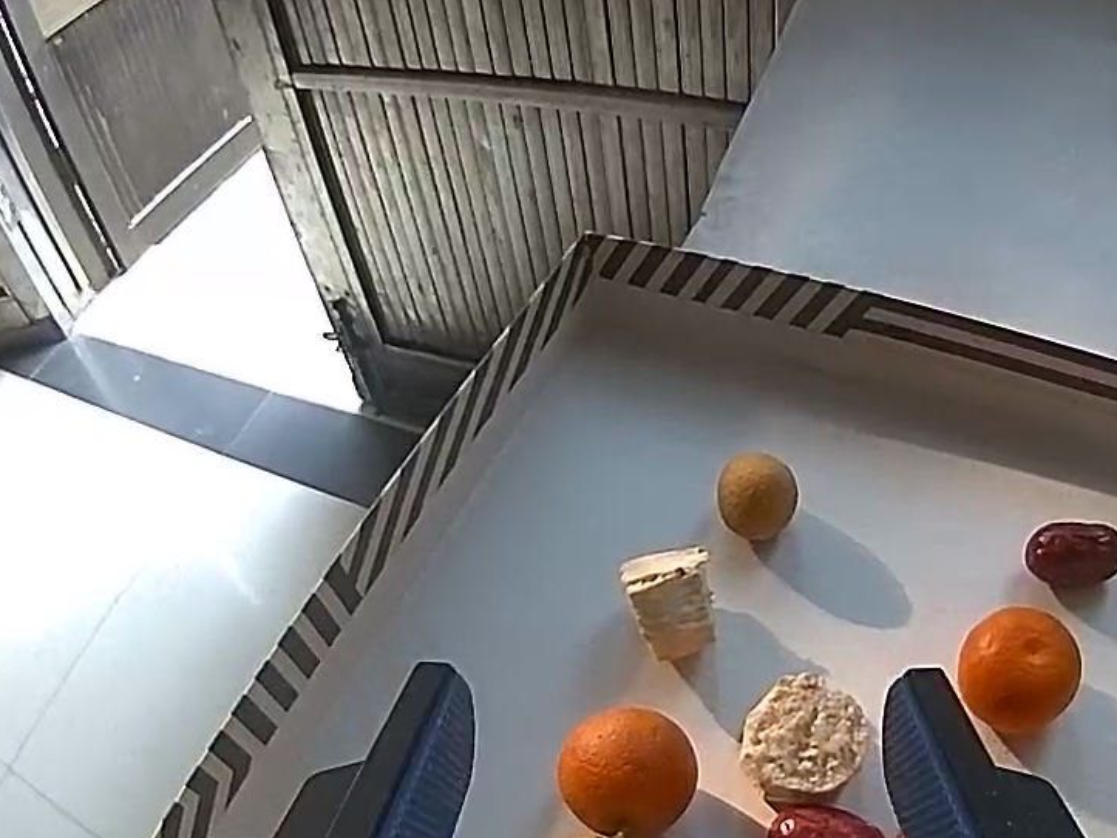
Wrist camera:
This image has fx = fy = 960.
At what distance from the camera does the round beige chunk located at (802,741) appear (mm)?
217 millimetres.
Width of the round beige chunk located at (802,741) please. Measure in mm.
31 millimetres.
